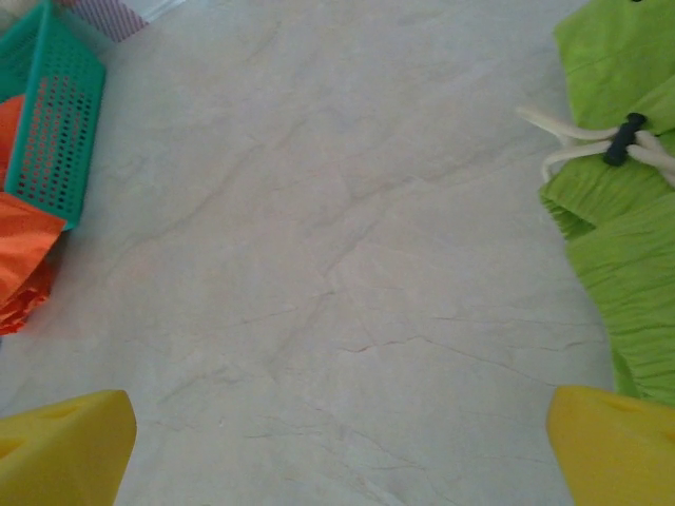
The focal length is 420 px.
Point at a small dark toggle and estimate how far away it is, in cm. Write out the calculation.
Position in the image: (630, 136)
Opposite edges: (611, 165), (638, 113)
Size in pixels = √((638 - 611)² + (165 - 113)²) = 59 px
True size ≈ 2.5 cm
Distance from the camera = focal length × true size / size in pixels = 420 × 2.5 / 59 = 17.8 cm
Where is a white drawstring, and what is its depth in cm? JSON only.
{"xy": [575, 136], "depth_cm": 20.5}
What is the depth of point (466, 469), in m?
0.26
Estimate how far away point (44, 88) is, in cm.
56.1
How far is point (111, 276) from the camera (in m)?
0.53
